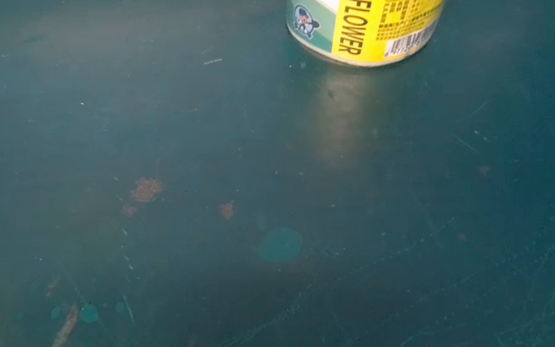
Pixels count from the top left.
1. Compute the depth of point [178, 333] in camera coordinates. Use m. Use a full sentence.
In camera coordinates, point [178, 333] has a depth of 0.157m.
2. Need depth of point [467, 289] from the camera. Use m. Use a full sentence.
From where the picture was taken, point [467, 289] is about 0.173m away.
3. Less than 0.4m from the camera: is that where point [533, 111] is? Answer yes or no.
yes
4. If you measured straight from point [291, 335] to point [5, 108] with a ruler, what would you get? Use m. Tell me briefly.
Straight-line distance, point [291, 335] to point [5, 108]: 0.192m.
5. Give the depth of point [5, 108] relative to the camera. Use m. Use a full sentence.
Point [5, 108] appears at a camera distance of 0.216m.
